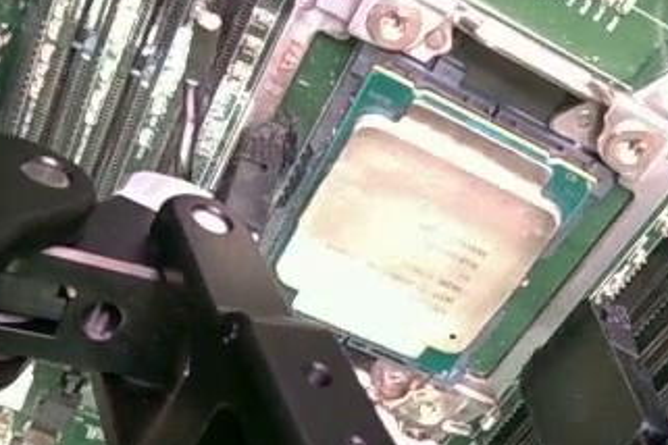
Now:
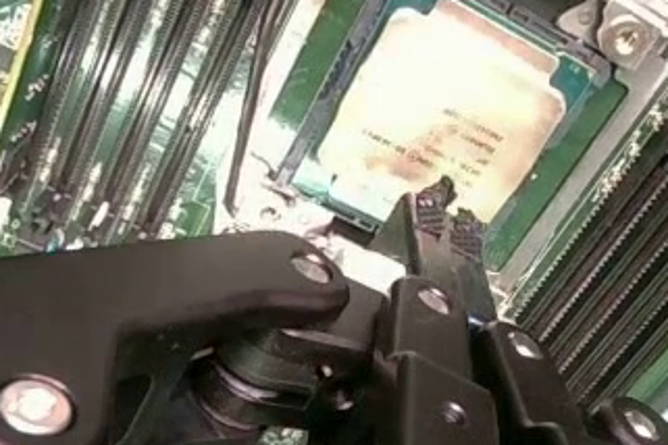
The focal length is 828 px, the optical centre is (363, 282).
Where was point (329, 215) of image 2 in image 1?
hidden
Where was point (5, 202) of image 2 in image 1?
out of view
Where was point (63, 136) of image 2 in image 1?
out of view
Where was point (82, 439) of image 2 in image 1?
on the gripper
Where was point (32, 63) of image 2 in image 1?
out of view
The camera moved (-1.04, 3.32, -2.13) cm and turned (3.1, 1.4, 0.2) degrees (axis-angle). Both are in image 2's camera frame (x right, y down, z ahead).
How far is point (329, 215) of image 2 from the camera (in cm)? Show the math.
In image 1: hidden, so can't triangulate
Depth by eye ≈ 18.7 cm
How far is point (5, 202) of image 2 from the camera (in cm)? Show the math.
In image 1: out of view, so can't triangulate
Depth by eye ≈ 17.3 cm
